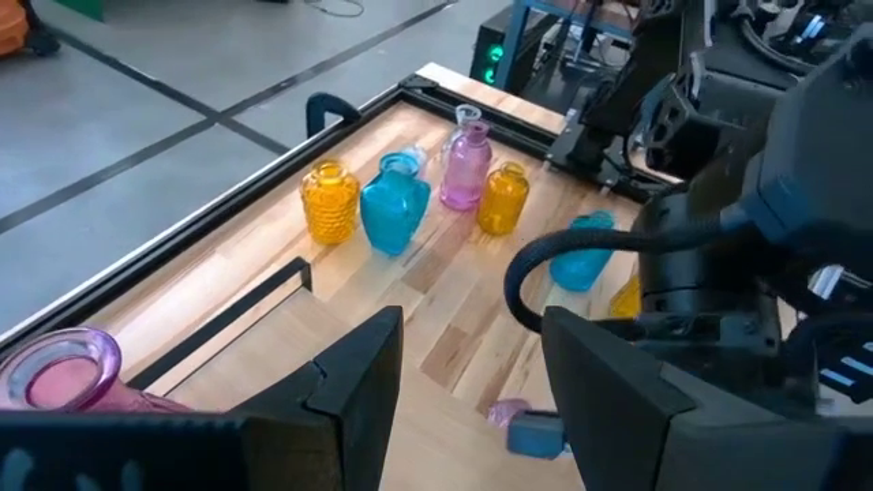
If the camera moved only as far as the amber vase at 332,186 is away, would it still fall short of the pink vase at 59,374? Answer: no
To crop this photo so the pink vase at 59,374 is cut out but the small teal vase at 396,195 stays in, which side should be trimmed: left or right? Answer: left
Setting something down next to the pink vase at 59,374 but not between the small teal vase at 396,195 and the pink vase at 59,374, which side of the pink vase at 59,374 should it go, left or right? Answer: left
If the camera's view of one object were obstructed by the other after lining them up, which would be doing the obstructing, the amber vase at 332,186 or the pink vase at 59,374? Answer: the pink vase
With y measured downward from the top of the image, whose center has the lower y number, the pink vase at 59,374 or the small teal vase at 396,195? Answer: the small teal vase
